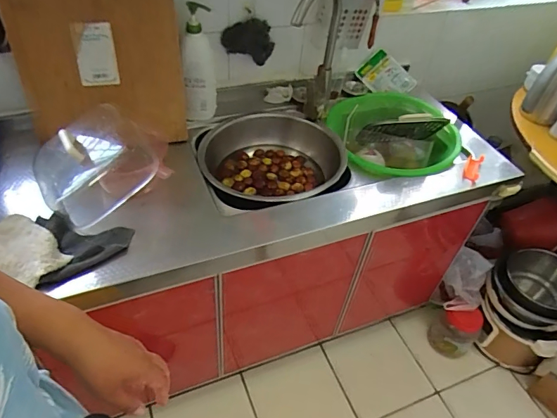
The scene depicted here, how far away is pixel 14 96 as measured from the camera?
101.2 cm

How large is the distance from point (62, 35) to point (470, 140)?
1.137 m

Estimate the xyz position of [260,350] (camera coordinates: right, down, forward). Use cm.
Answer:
(-5.5, 43.6, 130.0)

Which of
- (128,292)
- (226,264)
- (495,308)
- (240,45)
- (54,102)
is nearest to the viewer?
(128,292)

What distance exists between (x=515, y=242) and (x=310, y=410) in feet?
3.451

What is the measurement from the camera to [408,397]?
1.469m

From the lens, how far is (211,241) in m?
0.915

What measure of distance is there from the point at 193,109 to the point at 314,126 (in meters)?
0.337

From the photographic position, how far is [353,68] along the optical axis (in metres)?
1.344

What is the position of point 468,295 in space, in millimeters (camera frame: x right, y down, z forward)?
(660, 299, 1467)

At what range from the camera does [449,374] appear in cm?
154.0

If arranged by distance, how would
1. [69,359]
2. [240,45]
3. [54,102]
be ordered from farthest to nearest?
[240,45], [54,102], [69,359]

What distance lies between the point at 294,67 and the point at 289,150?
28.4 centimetres

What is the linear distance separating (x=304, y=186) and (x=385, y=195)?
0.219 metres

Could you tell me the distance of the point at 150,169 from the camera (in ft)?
2.884

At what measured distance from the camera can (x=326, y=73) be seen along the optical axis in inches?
46.03

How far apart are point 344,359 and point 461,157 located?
0.828 metres

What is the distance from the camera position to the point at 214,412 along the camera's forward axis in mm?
1380

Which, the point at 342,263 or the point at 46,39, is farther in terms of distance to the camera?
the point at 342,263

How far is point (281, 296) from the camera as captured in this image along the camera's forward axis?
1.166 m

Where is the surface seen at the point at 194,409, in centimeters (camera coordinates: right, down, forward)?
(-27.4, 65.4, 137.7)

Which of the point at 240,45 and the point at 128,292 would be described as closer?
the point at 128,292
